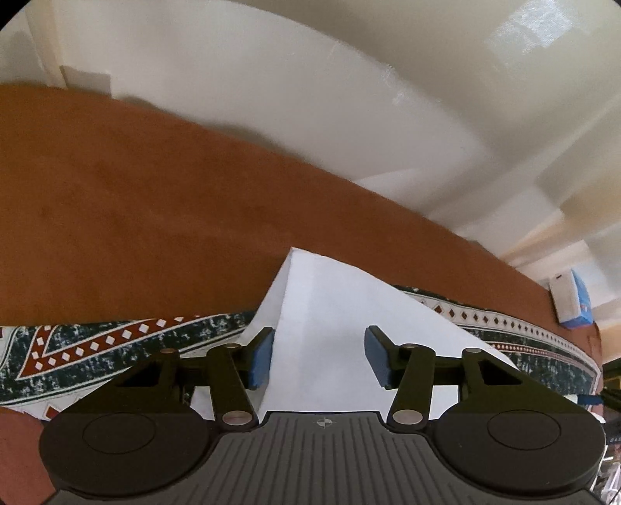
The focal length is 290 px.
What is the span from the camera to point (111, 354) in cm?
12.1

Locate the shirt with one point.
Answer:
[330,330]

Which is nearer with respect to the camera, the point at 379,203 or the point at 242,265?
the point at 242,265

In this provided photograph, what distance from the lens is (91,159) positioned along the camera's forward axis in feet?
0.474

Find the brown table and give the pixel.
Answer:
(155, 186)

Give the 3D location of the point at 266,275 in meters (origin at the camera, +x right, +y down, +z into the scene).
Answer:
(-0.034, 0.007, 0.183)

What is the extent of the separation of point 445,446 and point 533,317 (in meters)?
0.411

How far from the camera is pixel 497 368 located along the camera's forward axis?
7.7 cm

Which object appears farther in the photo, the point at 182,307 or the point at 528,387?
the point at 182,307

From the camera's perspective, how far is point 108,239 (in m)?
0.138

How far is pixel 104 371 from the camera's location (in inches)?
4.54

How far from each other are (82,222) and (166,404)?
141mm

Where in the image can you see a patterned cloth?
(97, 342)

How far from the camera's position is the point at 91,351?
115 mm

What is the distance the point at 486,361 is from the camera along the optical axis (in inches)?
3.21

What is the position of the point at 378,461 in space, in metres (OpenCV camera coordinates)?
(0.011, 0.039, 0.048)

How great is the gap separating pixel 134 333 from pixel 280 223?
121 millimetres

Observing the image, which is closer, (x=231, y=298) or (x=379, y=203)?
(x=231, y=298)

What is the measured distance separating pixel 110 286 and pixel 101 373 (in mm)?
48

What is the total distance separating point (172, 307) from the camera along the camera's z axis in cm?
14.7
